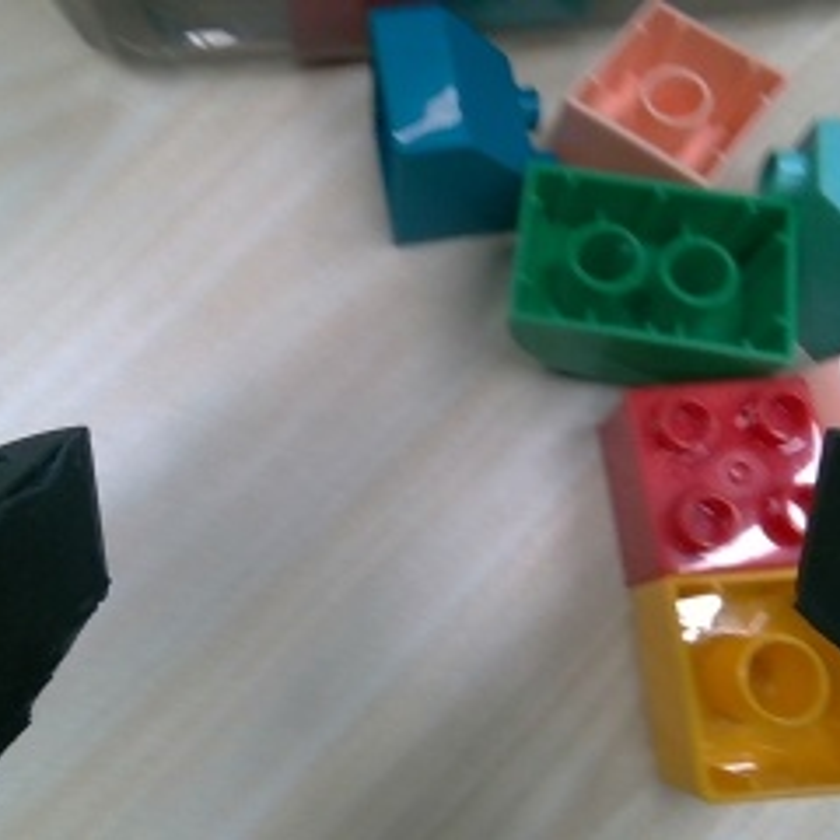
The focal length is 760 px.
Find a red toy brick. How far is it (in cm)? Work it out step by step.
Position in the image: (712, 446)
Edges: (705, 385), (727, 569)
Size in the image = √((727 - 705)² + (569 - 385)²) = 185 px
Physical size ≈ 3.1 cm
Distance = focal length · physical size / size in the image = 760 · 3.1 / 185 = 12.7 cm
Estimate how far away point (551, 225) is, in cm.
14.1
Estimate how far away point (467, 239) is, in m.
0.160
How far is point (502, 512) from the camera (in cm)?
14.3
